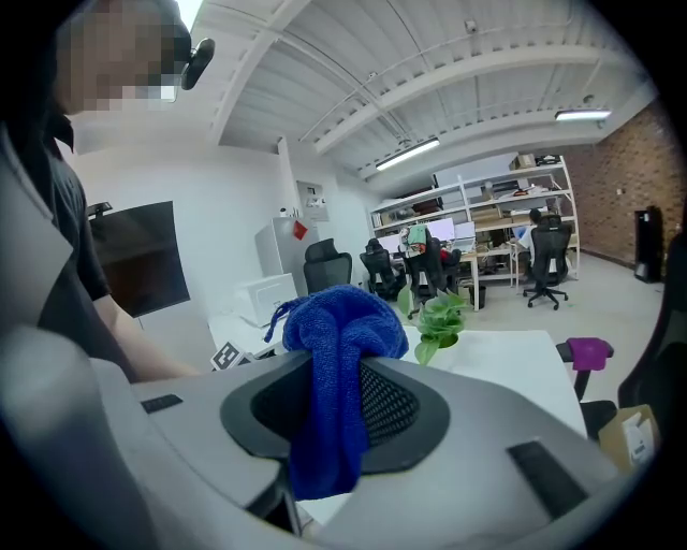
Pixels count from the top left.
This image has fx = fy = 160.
3D distance between pixel (373,264) and pixel (385,197)	2.75 metres
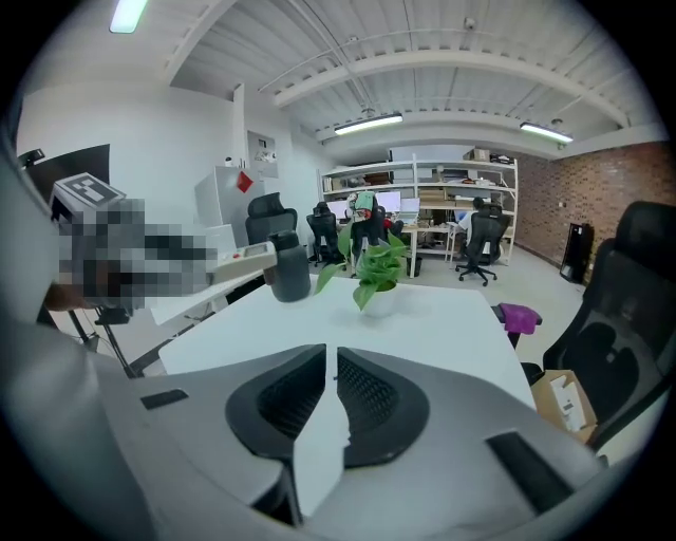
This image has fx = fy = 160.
3D distance between pixel (474,227) and pixel (298,163)	2.90 metres
